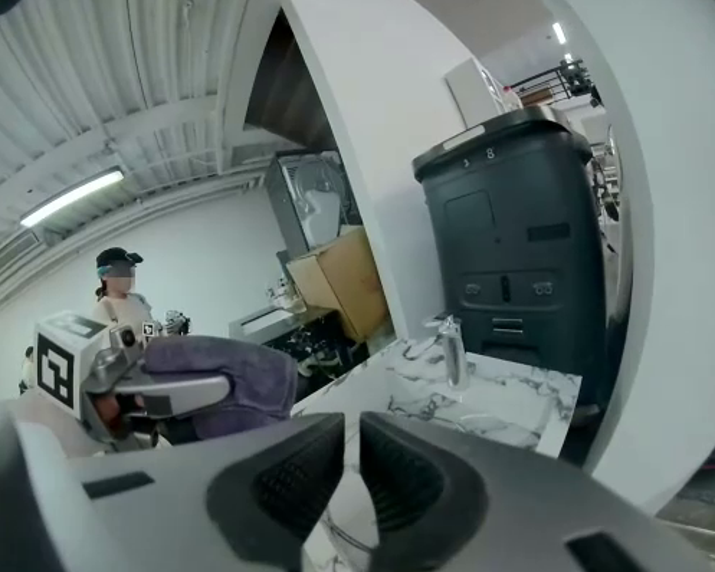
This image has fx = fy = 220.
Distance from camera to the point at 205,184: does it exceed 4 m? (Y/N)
N
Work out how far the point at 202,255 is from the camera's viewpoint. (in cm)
263 cm
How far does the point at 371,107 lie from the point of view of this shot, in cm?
87 cm
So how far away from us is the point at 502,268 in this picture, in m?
0.61 m
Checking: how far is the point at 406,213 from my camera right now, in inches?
37 in
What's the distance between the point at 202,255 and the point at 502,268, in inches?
131 in
